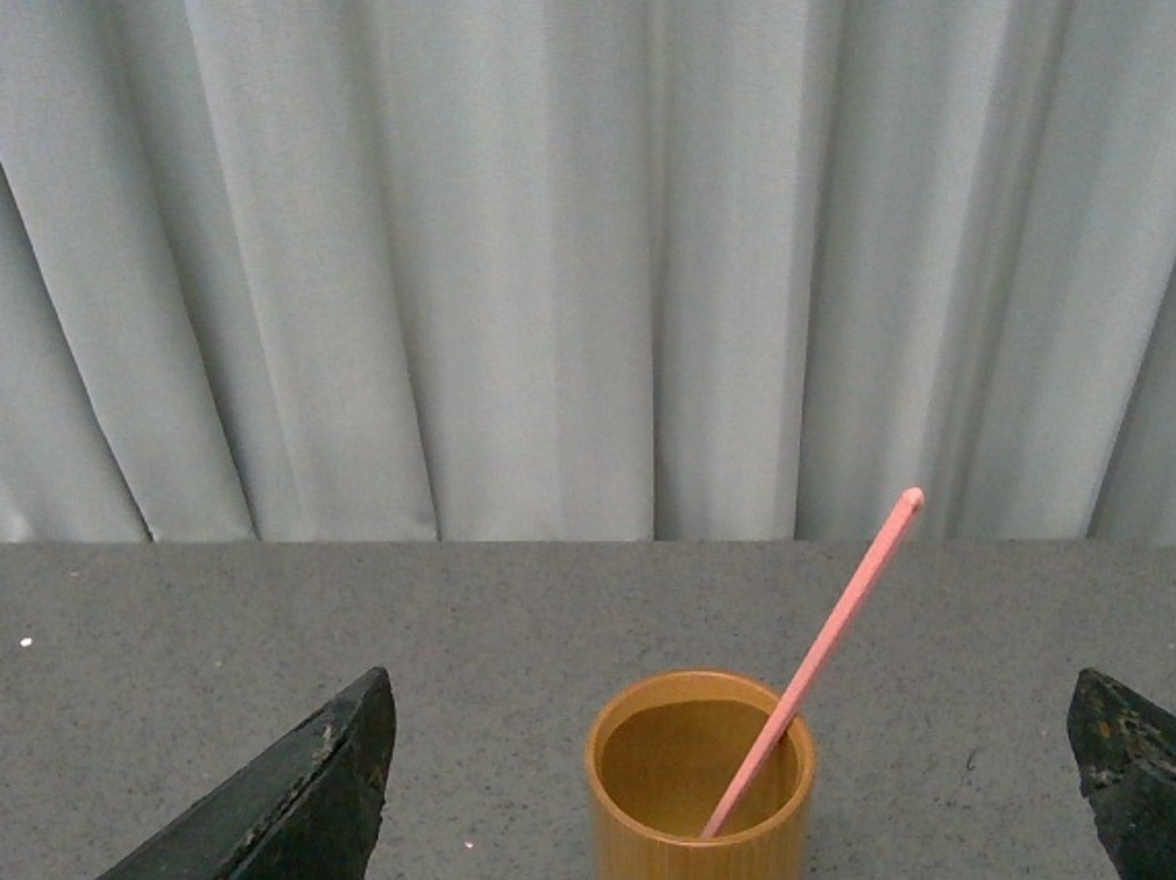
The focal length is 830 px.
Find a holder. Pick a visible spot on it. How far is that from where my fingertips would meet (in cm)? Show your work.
Where the fingertips would meet: at (710, 690), depth ≈ 10.0 cm
Holder: at (699, 847), depth ≈ 26.2 cm
Forward = object depth − fingertip depth = 26.2 − 10.0 = 16.2 cm
Right of the fingertips ≈ 0.9 cm
Down from the fingertips ≈ 8.7 cm
Total distance = √(forward² + right² + down²) = √(16.2² + 0.9² + 8.7²) = 18.4 cm
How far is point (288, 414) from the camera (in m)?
0.570
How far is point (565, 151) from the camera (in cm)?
49.1
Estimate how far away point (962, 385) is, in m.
0.634
